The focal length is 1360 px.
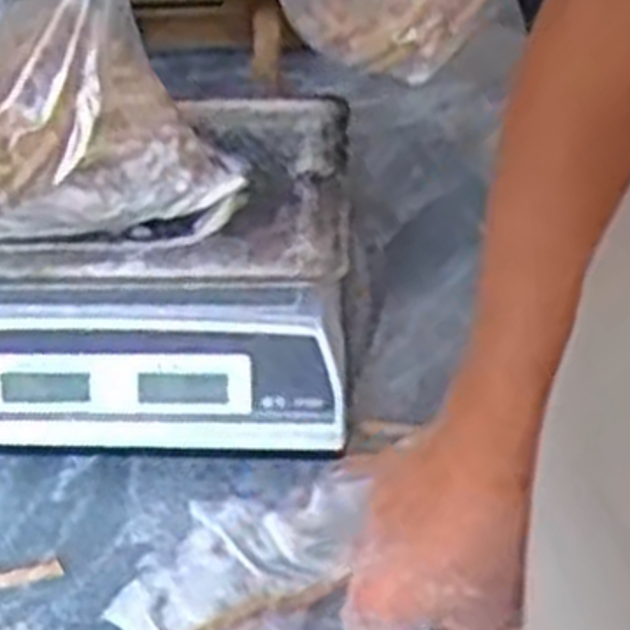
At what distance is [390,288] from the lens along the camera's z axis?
100.0 centimetres

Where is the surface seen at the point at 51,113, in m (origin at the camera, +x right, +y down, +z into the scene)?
(-0.150, -0.115, 0.774)

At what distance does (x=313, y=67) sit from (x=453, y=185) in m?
0.242

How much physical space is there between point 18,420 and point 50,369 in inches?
1.54

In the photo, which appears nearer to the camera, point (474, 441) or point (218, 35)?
point (474, 441)

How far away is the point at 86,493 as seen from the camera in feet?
2.686

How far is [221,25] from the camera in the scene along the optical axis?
127.4 centimetres

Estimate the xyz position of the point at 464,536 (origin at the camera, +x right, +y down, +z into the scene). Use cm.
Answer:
(5.1, 7.6, 46.8)

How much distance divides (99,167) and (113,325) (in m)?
0.091

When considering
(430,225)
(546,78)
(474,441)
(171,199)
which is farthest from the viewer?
(430,225)

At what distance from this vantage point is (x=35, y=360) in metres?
0.798

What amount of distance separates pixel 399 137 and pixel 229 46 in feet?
0.690

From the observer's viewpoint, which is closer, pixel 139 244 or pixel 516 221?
pixel 516 221

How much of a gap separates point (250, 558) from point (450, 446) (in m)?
0.307

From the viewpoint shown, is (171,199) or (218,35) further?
(218,35)

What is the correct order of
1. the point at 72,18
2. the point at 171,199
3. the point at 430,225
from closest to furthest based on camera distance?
the point at 72,18, the point at 171,199, the point at 430,225

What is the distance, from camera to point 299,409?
31.30 inches

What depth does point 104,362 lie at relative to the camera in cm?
79.7

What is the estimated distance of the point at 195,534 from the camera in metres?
0.784

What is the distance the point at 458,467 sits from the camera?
0.474 meters

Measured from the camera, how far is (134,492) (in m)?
0.824

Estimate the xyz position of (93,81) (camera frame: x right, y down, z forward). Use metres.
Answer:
(-0.122, -0.128, 0.753)

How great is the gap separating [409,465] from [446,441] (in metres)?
0.024
